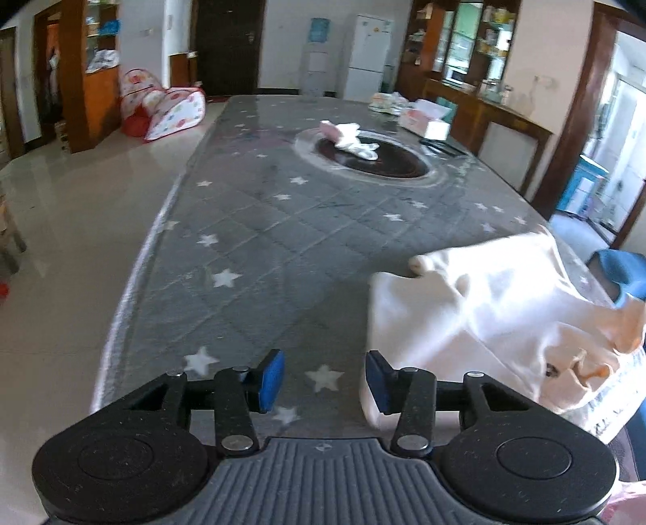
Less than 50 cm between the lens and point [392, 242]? Yes.
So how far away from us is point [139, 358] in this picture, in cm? It's roughly 20.0 cm from the lens.
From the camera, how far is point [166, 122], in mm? Close to 2173 mm.
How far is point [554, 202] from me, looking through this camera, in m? Depth: 1.877 m.
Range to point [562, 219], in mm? 2275 mm.
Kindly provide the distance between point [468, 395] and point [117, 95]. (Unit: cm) Looks like 399.1 cm.
